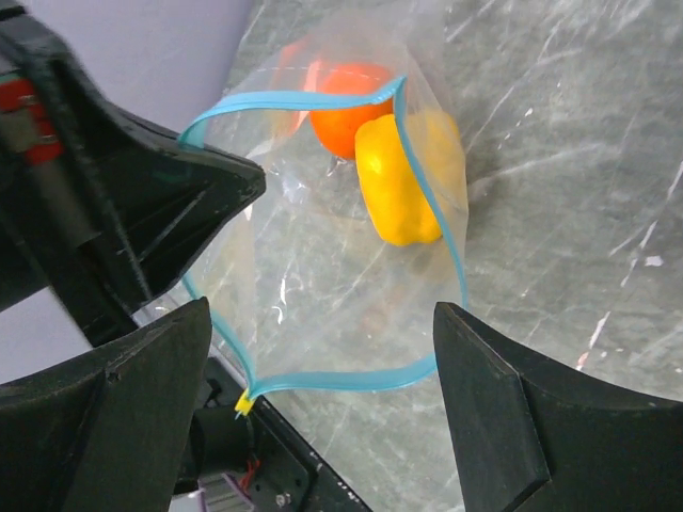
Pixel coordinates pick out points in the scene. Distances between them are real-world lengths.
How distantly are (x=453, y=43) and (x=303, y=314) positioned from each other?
0.883 feet

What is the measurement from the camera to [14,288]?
0.134 m

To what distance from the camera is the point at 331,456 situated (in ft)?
1.304

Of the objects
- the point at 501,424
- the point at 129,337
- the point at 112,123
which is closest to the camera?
the point at 501,424

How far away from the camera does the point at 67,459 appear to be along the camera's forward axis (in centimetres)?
7.2

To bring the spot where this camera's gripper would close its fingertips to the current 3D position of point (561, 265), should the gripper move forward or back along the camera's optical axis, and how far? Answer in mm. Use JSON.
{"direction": "forward", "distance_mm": 146}

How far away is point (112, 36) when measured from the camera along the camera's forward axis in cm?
50.6

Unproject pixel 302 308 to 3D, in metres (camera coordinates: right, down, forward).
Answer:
(-0.037, 0.050, 0.444)

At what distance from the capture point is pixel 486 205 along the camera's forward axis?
335 millimetres

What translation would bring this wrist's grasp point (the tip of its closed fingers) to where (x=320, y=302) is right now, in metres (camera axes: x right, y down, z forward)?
(-0.013, 0.025, 0.279)

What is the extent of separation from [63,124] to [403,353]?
0.976 ft

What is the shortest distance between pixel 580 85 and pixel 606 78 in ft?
0.051

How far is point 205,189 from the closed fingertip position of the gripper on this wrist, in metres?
0.078

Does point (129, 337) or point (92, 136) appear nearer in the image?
point (129, 337)

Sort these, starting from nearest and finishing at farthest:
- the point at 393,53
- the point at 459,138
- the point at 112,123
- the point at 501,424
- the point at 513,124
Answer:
the point at 501,424 → the point at 112,123 → the point at 513,124 → the point at 459,138 → the point at 393,53

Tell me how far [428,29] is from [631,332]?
282 mm

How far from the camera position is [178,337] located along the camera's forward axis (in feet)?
0.393

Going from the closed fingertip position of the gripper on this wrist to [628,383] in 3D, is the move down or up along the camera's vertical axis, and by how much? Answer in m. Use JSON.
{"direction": "down", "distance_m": 0.055}

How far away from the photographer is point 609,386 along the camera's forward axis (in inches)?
3.13

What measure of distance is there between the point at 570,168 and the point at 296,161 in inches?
10.56

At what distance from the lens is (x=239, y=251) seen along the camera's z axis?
1.712 feet

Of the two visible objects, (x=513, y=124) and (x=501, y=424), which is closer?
(x=501, y=424)

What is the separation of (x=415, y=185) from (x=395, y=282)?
99 mm

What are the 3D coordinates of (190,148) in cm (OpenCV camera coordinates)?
(-5.7, -4.1, 17.5)

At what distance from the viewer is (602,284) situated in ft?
0.913

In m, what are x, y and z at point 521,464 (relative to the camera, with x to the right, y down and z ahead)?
(0.030, 0.035, 0.078)

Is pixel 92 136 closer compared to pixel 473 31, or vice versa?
pixel 92 136
